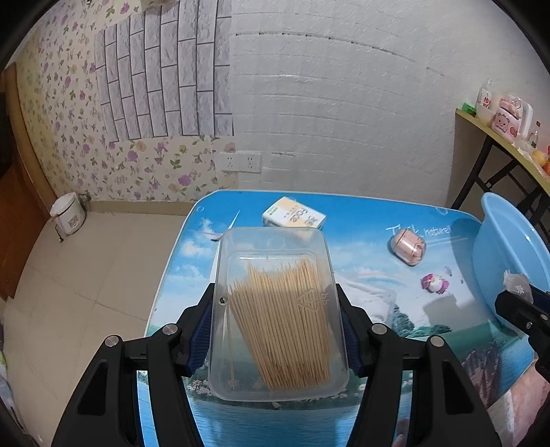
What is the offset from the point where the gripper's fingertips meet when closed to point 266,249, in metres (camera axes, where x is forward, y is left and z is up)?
(0.010, 0.005, 0.024)

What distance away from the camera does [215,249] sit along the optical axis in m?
0.236

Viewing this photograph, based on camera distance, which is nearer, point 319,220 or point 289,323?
point 289,323

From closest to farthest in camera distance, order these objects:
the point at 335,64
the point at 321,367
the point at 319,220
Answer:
the point at 321,367, the point at 319,220, the point at 335,64

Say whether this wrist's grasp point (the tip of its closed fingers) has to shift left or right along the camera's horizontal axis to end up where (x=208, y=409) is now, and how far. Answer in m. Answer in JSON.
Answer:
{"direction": "left", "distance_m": 0.053}

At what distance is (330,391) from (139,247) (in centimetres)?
111.4

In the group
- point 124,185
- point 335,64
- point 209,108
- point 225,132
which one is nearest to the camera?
point 335,64

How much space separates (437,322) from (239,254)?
0.223 meters

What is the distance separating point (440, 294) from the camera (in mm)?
193

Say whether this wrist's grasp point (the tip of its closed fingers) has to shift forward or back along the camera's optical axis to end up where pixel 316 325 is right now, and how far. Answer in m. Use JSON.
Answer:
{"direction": "back", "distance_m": 0.033}

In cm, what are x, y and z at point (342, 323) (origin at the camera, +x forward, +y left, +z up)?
(9.0, -3.2, -4.2)

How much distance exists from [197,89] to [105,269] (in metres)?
0.951

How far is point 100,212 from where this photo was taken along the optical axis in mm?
1092

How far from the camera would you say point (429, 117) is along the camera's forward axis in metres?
0.572

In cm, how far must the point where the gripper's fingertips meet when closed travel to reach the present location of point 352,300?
8.6

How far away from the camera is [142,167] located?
0.856 m

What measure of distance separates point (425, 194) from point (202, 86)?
42.88 inches

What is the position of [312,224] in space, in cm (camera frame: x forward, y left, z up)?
(23.8, -4.3, 1.0)

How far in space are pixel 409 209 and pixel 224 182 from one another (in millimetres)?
779

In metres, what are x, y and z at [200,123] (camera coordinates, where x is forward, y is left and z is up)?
(0.705, 0.288, 0.424)

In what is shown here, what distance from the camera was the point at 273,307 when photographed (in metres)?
0.106

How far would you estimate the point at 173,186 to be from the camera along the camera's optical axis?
938 millimetres

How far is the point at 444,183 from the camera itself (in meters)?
0.773

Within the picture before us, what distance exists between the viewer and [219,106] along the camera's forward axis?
65.4 cm

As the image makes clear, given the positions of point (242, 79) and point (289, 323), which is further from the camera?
point (242, 79)

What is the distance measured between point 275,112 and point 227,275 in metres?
0.710

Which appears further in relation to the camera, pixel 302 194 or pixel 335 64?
pixel 335 64
